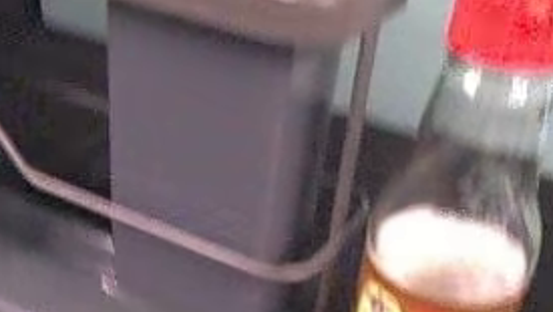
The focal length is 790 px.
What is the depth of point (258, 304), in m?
0.253
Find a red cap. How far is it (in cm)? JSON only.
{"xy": [525, 1], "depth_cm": 17.5}
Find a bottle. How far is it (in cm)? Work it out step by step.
Pixel: (453, 238)
Opposite edges: (385, 191), (539, 225)
Size in pixels = sqrt((539 - 385)^2 + (225 - 191)^2) = 158 px
Physical size: about 4.1 cm
Distance = focal length * physical size / size in pixels = 790 * 4.1 / 158 = 20.5 cm
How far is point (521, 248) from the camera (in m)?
0.211
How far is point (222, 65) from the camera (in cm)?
21.1
